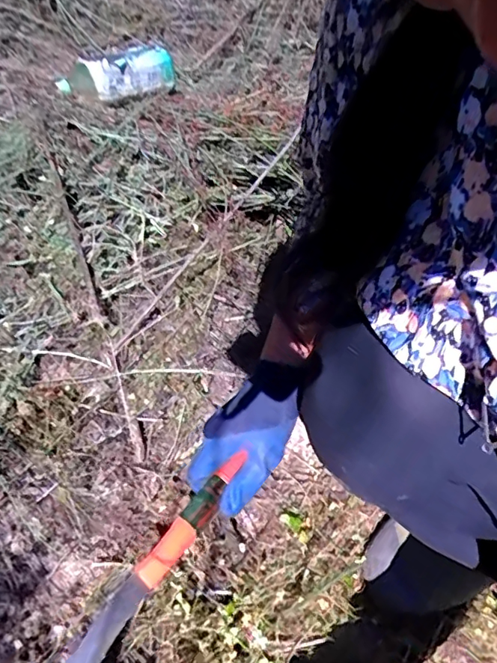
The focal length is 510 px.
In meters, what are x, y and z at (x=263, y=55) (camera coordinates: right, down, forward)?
(0.032, -0.607, 1.108)

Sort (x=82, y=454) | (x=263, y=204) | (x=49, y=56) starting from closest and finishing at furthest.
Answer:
1. (x=82, y=454)
2. (x=263, y=204)
3. (x=49, y=56)

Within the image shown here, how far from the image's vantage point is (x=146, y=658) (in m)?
0.438

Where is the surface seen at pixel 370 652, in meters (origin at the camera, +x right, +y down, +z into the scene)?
(0.115, 0.303, 0.476)

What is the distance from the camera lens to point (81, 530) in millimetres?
495

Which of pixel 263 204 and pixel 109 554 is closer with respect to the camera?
pixel 109 554

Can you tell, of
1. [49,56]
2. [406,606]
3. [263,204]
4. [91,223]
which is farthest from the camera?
[49,56]

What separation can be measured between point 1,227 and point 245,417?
426mm

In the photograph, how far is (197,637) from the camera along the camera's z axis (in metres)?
0.448

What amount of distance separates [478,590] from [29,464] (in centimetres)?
47.5

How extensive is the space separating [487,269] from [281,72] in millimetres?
928

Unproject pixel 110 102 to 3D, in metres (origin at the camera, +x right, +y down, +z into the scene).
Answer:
(-0.232, -0.384, 0.848)

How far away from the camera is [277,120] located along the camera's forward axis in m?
0.696

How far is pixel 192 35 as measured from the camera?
3.714 ft

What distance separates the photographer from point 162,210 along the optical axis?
28.29 inches

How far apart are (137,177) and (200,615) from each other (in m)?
0.572

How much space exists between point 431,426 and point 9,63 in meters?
1.014

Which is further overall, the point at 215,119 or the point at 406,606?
the point at 215,119

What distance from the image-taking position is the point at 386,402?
277 millimetres

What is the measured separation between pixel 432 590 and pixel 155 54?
0.909 meters

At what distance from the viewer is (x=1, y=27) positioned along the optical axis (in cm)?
96.9

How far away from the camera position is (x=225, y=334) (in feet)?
2.244

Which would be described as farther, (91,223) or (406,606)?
(91,223)
